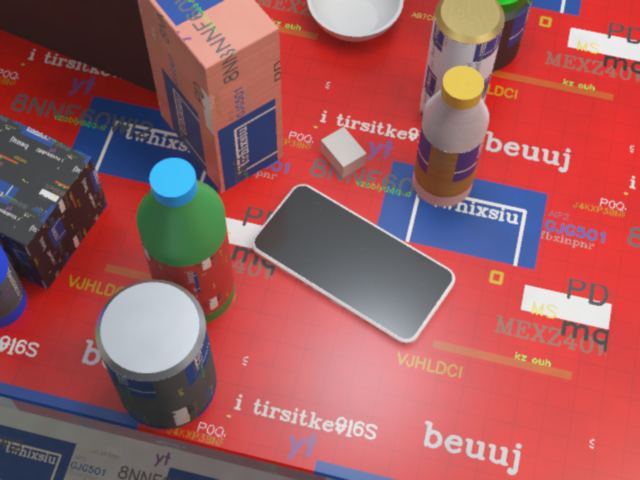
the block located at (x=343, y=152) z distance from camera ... 35.6 inches
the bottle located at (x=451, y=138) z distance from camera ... 32.1 inches
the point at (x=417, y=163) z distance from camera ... 34.6 inches
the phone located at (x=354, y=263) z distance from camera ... 34.1 inches
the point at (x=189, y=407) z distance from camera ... 30.8 inches
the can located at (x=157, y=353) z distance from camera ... 28.4 inches
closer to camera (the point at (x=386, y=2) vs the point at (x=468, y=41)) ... the point at (x=468, y=41)
